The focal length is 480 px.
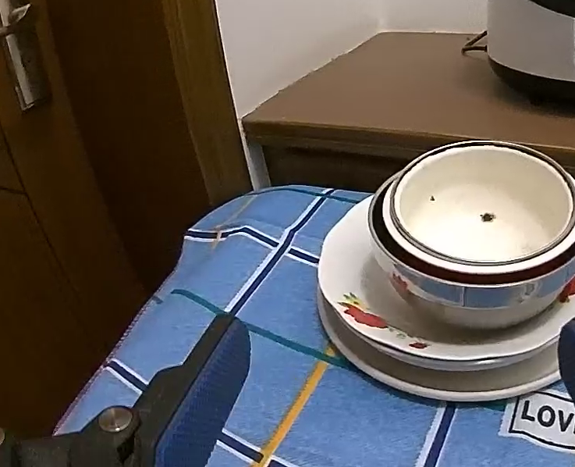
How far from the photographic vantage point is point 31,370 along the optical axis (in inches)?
20.89

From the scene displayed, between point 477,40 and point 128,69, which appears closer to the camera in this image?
point 128,69

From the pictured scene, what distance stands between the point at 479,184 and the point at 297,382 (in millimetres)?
168

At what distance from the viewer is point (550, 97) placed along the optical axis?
39.9 cm

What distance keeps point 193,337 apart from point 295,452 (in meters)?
0.113

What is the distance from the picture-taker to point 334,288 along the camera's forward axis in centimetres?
28.1

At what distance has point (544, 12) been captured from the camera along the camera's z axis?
1.125 ft

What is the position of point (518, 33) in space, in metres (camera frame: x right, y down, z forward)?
(0.209, -0.187, 0.380)

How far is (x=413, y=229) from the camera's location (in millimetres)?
273

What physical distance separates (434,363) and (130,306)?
0.540 meters

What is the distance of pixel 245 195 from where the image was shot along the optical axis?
1.589 feet

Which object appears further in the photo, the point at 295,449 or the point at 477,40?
the point at 477,40

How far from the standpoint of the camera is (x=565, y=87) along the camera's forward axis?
1.212 feet

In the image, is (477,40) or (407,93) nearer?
(407,93)

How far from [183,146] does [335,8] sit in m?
0.320

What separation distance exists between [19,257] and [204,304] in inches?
12.34

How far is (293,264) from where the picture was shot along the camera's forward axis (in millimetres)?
362

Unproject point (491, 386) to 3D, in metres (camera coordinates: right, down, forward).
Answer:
(0.104, 0.084, 0.228)

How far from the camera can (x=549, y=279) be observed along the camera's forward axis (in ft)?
0.663

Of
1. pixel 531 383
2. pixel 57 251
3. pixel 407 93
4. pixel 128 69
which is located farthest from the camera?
pixel 57 251

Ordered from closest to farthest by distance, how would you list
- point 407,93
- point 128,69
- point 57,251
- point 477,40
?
point 128,69
point 407,93
point 57,251
point 477,40

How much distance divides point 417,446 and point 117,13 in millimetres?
438

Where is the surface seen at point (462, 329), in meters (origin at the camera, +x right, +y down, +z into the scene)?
(0.091, 0.053, 0.241)
